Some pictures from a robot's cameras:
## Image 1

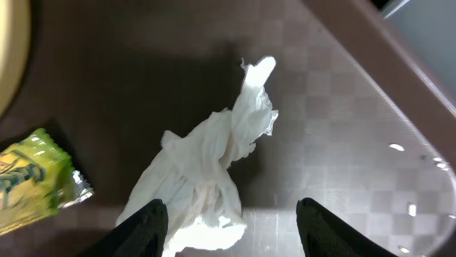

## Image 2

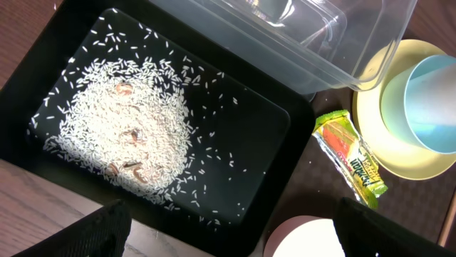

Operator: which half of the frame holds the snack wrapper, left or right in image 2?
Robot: right
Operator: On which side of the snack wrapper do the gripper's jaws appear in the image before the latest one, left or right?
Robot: right
